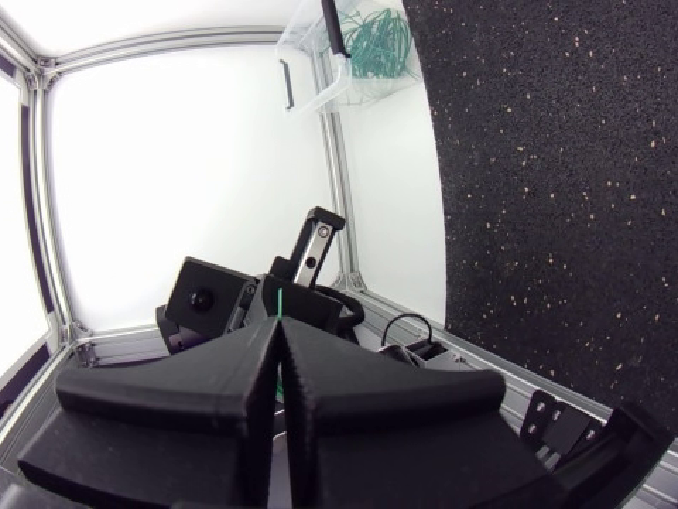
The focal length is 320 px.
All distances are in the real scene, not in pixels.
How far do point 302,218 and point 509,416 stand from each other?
644mm

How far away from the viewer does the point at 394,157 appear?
0.604 meters

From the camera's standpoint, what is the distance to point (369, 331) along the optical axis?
32.50 inches

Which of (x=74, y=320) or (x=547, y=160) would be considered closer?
(x=547, y=160)

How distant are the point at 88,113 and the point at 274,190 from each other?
1.703 feet

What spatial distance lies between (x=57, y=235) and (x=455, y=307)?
0.873 m

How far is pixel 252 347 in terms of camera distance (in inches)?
2.89

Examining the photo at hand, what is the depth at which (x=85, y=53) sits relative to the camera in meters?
0.473

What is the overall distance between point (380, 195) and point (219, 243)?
1.288ft

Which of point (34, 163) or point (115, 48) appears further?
point (115, 48)

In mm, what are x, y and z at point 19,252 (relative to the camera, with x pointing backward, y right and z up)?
(-429, -675, -7)

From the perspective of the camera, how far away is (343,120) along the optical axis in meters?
0.752

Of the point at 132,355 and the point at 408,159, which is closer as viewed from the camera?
the point at 408,159

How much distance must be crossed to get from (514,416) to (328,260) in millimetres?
608

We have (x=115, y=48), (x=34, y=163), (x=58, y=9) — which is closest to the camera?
(x=58, y=9)

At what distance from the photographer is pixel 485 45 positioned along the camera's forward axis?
32.7 cm

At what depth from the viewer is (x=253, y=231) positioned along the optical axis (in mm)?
763

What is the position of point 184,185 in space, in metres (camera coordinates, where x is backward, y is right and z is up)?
(-0.673, -0.357, 0.160)

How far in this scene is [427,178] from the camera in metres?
0.531

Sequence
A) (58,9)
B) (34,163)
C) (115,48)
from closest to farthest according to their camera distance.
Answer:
(58,9)
(34,163)
(115,48)

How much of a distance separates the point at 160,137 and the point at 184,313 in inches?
24.52

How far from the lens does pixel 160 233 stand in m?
0.665

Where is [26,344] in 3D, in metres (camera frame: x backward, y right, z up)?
(-0.399, -0.622, -0.202)
